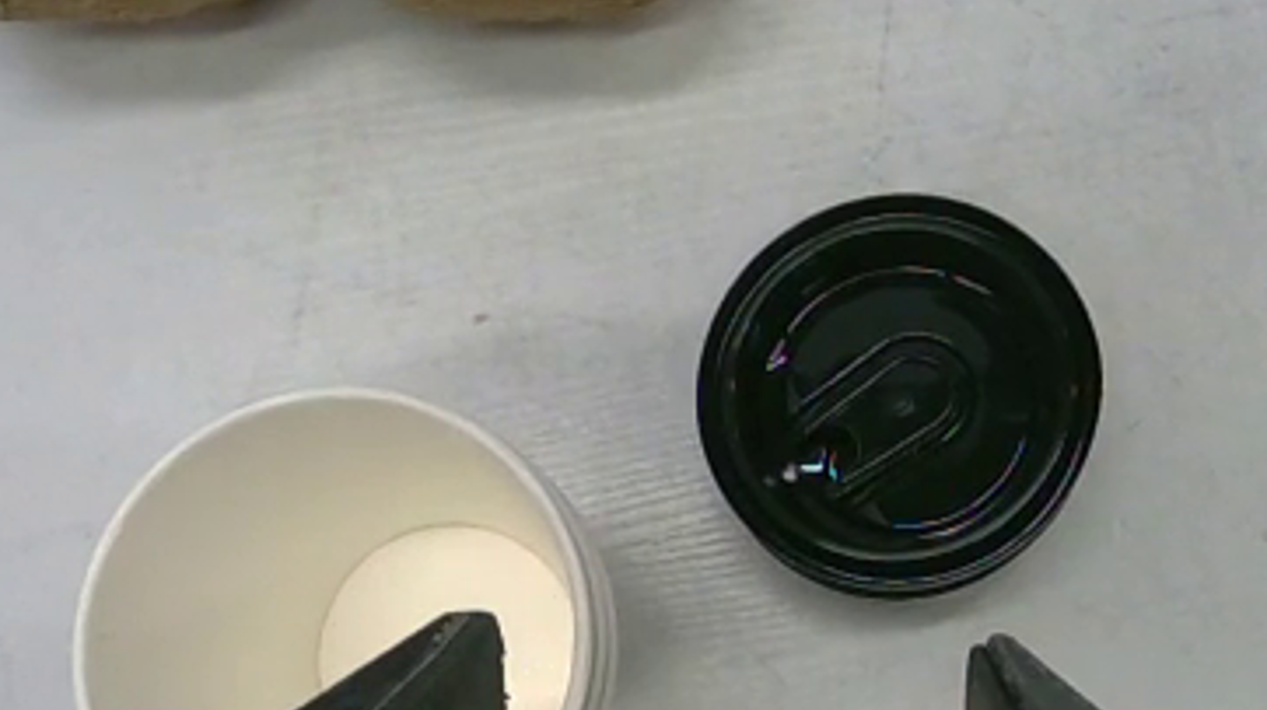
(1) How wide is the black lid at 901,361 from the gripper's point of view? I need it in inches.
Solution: About 3.5 in
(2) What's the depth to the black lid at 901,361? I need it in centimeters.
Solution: About 31.9 cm
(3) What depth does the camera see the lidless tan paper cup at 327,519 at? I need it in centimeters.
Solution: About 28.4 cm
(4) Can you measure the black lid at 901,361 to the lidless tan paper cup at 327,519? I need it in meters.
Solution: About 0.131 m
